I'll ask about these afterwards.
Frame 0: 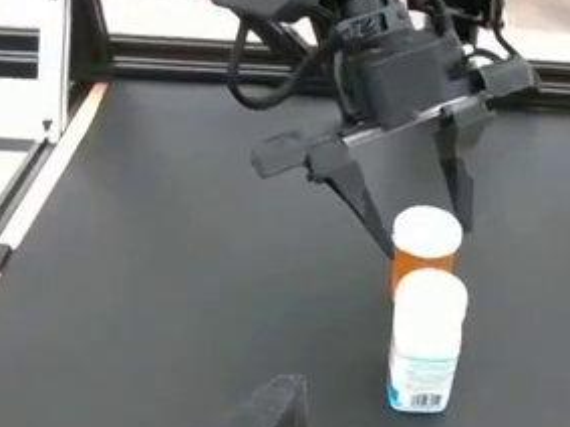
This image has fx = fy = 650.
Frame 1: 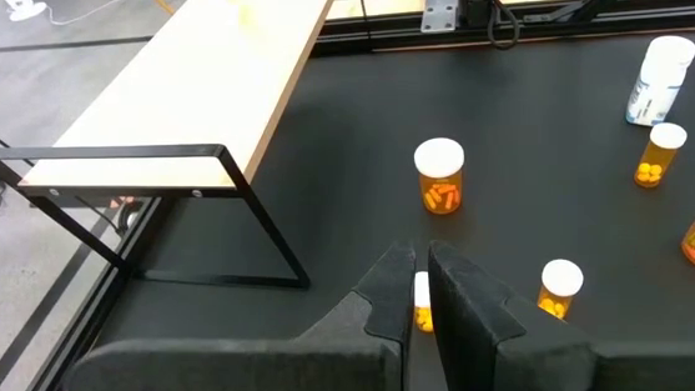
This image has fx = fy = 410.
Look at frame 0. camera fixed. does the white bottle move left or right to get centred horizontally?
left

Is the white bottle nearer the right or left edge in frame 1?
right

